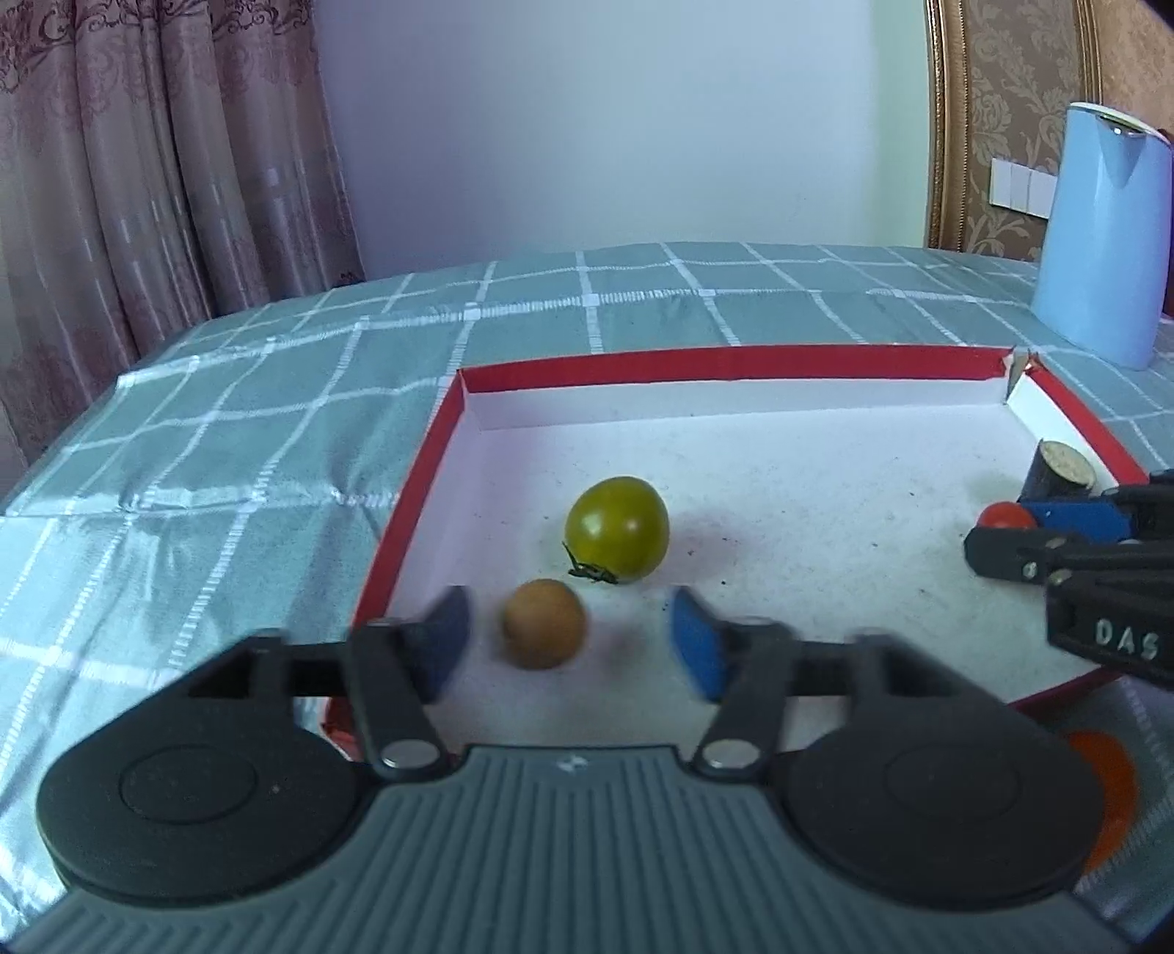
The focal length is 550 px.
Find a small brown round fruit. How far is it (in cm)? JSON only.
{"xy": [544, 617], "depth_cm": 14.8}
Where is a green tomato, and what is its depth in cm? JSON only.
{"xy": [617, 528], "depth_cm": 17.2}
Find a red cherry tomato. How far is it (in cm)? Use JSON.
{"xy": [1004, 514], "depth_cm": 16.2}
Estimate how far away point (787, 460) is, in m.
0.23
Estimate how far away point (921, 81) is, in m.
0.67
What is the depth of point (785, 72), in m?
0.76
